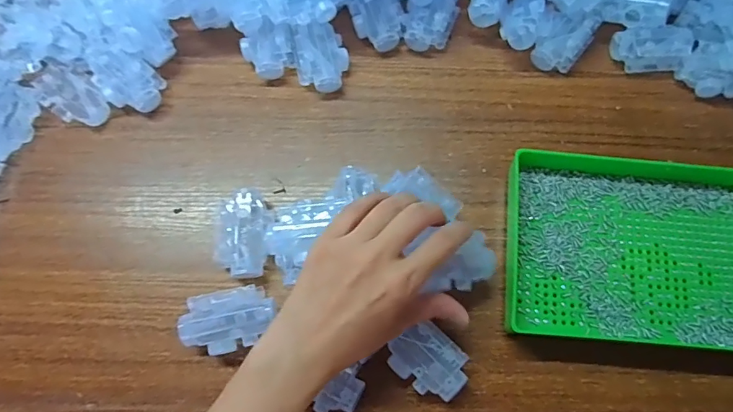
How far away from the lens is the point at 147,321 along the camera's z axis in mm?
386

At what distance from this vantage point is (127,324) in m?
0.386

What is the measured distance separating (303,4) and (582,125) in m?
0.272

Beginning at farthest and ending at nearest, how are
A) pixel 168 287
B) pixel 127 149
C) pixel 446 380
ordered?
pixel 127 149, pixel 168 287, pixel 446 380

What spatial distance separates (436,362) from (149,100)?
1.104 ft

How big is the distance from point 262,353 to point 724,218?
380 millimetres

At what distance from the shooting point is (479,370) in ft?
1.155

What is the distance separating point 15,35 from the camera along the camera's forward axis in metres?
0.467

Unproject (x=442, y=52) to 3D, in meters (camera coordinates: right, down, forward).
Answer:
(0.074, -0.146, 0.450)

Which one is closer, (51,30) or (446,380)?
(446,380)

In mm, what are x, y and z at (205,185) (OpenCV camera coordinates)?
(-138, -17, 423)

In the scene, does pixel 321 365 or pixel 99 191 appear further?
pixel 99 191

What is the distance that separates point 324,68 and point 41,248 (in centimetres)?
28.0

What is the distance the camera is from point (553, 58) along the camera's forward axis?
16.66 inches

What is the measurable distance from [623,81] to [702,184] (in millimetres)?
123

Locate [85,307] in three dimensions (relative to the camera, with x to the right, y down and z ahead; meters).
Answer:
(-0.222, 0.082, 0.392)

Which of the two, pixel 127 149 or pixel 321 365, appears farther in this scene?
pixel 127 149

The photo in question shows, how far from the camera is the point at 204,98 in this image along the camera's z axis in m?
0.454

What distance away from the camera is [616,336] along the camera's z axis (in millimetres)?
340

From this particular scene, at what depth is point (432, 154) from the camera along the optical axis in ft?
1.370

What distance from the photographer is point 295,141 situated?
0.433m

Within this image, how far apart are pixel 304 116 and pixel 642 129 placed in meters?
0.309

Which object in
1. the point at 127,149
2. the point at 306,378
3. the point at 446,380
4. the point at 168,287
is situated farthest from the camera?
the point at 127,149
